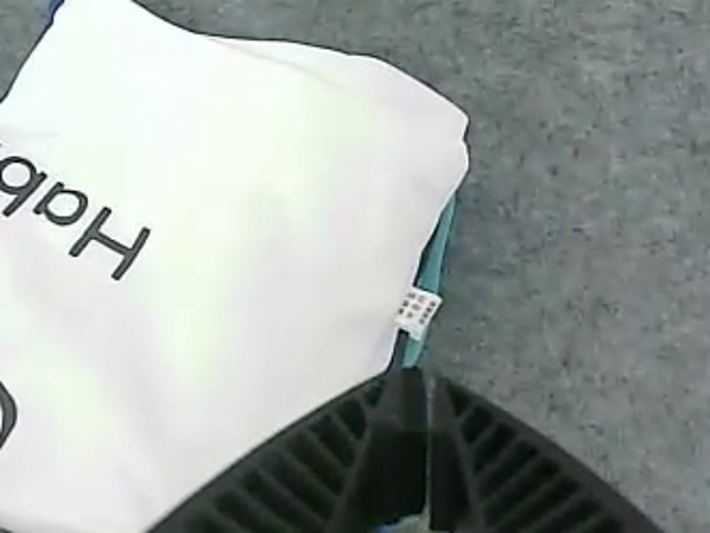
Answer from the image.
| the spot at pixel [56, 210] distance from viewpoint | 29.9 cm. |
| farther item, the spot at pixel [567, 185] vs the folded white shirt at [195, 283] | The spot at pixel [567, 185]. |
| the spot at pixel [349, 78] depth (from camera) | 30.9 cm. |
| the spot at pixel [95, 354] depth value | 27.8 cm. |
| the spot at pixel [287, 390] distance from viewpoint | 27.7 cm. |
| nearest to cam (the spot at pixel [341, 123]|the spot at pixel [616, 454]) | The spot at pixel [341, 123]. |
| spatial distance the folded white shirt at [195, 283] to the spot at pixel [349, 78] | 8.1 cm. |
